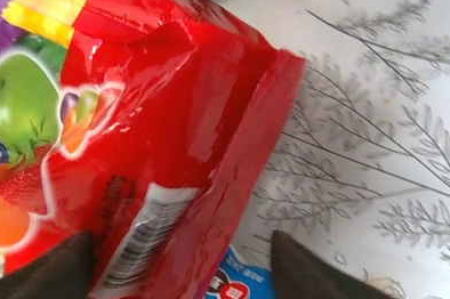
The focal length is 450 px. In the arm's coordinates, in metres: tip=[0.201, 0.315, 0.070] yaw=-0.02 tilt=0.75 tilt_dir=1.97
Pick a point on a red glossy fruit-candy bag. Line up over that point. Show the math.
Red glossy fruit-candy bag: pixel (98, 100)
Spot straight below the gripper: (180, 243)
Offset right in the image ≈ -0.018 m
Offset up in the image ≈ 0.047 m
Image right, in the arm's axes = (cos(yaw), sin(yaw)) = (cos(-0.02), sin(-0.02)) = (1.000, -0.020)
Image up, in the arm's axes = (-sin(yaw), cos(yaw)) = (0.020, 1.000)
Move = offset right × image right + offset up × image up = -0.018 × (1.000, -0.020) + 0.047 × (0.020, 1.000) = (-0.017, 0.047) m
Goal = tip + move = (0.201, 0.315) + (-0.017, 0.047) = (0.184, 0.362) m
Distance to move = √((-0.017)² + 0.047²) = 0.050 m
Lined up already (within 0.02 m)? 0.050 ≥ 0.02, so no
